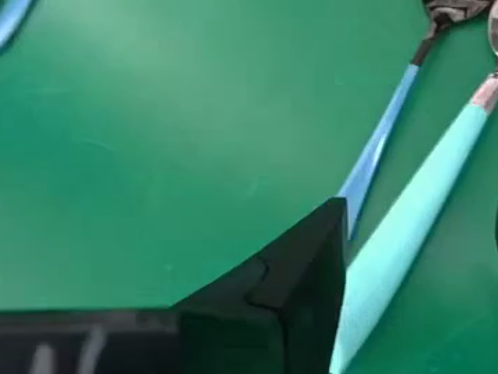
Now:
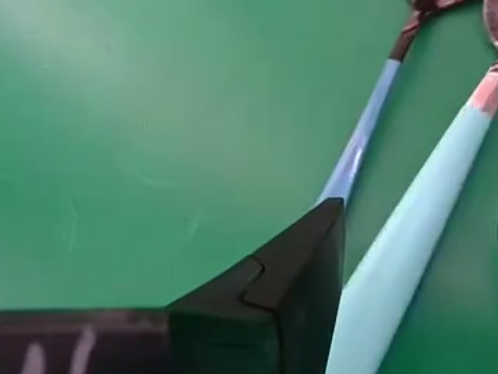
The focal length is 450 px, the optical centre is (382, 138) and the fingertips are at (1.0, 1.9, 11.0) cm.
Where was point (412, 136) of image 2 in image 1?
[426, 124]
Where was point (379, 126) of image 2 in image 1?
[400, 119]
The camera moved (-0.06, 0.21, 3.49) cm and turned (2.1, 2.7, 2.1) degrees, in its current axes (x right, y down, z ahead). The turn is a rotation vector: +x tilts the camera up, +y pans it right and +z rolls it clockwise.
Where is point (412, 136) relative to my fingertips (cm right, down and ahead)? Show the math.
In image 1: (426, 124)
Lens distortion: small
With the camera's turn undone = (426, 124) rotated by (-2.1, -2.7, -2.1) degrees = (404, 139)
Shift in x = 404 - 412 = -8 px, too small to triangulate
Estimated depth ≈ 14.3 cm
Right of the camera = (x - centre x) · depth / focal length = (412 - 382) · 14.3 / 450 = 1.0 cm
Down from the camera = (y - centre y) · depth / focal length = (136 - 138) · 14.3 / 450 = -0.1 cm
From the fingertips = (right, down, depth) - fingertips = (1.0, -0.1, 14.3) - (1.0, 1.9, 11.0) = (0.0, -2.0, 3.3) cm
Between the fingers? no
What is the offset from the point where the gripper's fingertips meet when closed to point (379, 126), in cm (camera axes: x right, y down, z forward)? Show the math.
In image 1: (400, 119)
Lens distortion: small
With the camera's turn undone = (400, 119) rotated by (-2.1, -2.7, -2.1) degrees = (378, 135)
Shift in y = 135 - 126 = 9 px, too small to triangulate
Estimated depth ≈ 14.7 cm
Right of the camera = (x - centre x) · depth / focal length = (379 - 382) · 14.7 / 450 = -0.1 cm
Down from the camera = (y - centre y) · depth / focal length = (126 - 138) · 14.7 / 450 = -0.4 cm
From the fingertips = (right, down, depth) - fingertips = (-0.1, -0.4, 14.7) - (1.0, 1.9, 11.0) = (-1.1, -2.3, 3.7) cm
Between the fingers? no
